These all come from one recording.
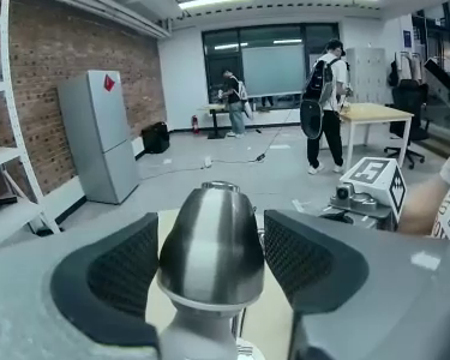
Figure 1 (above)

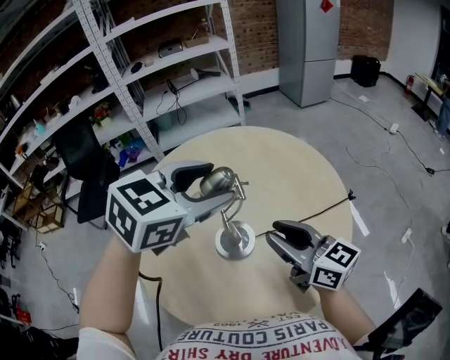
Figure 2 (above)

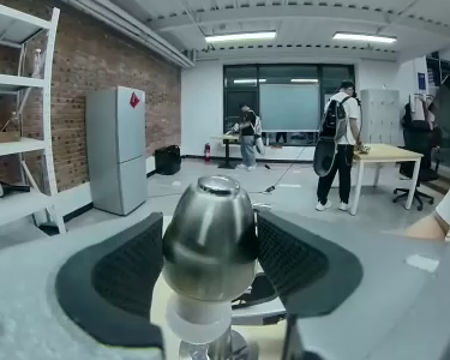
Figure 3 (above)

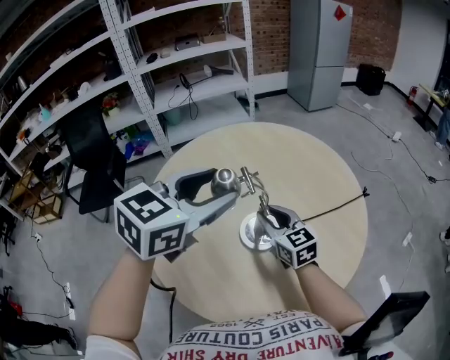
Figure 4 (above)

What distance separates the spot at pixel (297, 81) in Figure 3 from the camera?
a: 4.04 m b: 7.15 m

a

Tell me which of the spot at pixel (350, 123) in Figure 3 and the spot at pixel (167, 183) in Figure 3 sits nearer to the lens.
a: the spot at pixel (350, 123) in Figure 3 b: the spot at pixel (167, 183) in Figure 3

a

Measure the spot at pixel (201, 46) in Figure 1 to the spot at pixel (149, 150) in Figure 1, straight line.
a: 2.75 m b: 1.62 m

a

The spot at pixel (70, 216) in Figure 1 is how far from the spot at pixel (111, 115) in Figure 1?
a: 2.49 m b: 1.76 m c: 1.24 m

c

